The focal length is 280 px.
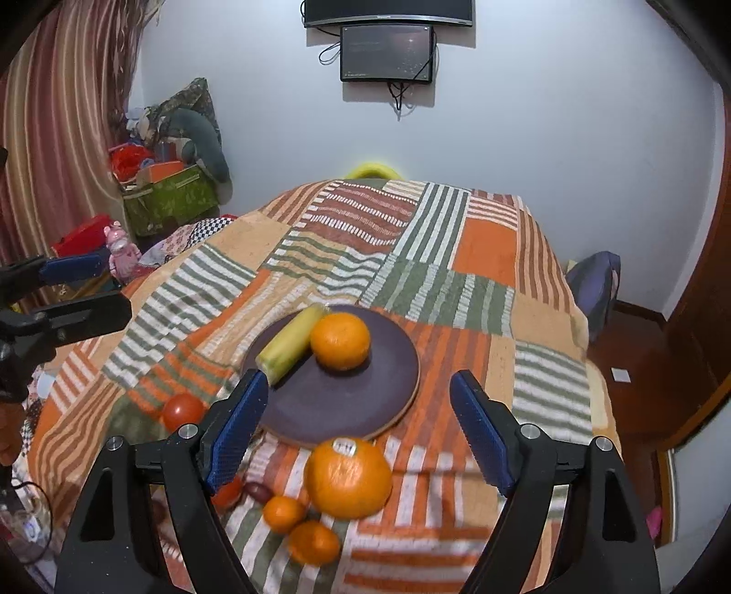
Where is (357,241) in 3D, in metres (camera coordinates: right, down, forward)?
(0.002, -0.109, 0.497)

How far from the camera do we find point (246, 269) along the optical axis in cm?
45.5

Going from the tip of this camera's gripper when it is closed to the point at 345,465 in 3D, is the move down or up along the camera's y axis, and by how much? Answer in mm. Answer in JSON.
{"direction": "down", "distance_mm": 76}

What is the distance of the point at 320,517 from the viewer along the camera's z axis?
0.18 m

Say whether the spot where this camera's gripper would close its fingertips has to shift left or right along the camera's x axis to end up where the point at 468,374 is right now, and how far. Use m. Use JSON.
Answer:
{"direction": "right", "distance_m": 0.045}

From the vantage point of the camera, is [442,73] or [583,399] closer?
[583,399]

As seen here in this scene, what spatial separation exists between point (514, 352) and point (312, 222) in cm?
40.8

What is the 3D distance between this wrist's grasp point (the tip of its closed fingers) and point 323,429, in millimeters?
144

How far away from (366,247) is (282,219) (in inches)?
7.11

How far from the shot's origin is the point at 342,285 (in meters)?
0.43

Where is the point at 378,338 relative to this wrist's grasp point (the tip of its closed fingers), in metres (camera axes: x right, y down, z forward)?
(0.025, 0.005, 0.199)

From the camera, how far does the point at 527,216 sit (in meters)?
0.55

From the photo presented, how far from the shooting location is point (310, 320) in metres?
0.32

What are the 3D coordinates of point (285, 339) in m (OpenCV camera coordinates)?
(-0.078, 0.039, 0.299)

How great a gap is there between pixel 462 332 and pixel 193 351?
1.160 feet

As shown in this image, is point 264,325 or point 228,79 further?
point 228,79

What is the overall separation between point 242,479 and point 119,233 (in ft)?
3.15

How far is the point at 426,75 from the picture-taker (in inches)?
32.91

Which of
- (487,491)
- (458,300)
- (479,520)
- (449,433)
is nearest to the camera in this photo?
(479,520)

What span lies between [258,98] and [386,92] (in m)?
0.66

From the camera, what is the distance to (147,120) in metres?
1.05

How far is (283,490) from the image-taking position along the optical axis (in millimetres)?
193

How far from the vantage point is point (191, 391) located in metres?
0.28

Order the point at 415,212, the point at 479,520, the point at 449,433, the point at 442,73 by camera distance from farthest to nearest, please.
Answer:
the point at 442,73
the point at 415,212
the point at 449,433
the point at 479,520

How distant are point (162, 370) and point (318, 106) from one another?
1296 mm

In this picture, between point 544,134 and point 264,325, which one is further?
point 544,134

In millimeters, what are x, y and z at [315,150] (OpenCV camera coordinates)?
(-205, -753, 1246)
